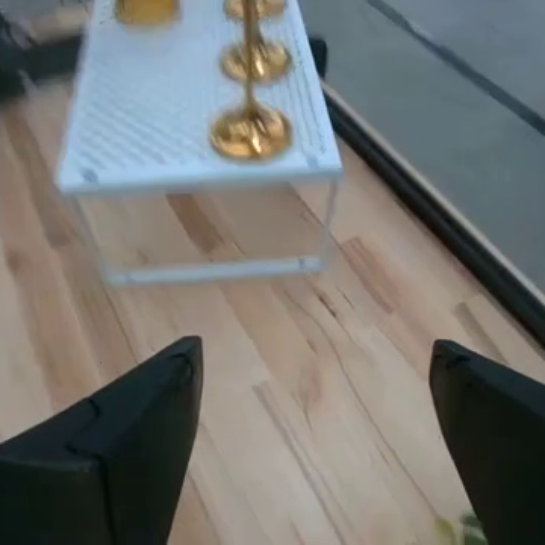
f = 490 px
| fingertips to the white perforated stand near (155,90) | 39.0 centimeters |
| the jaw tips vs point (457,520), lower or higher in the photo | higher |
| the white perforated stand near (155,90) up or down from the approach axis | up |
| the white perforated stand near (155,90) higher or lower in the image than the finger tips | higher |
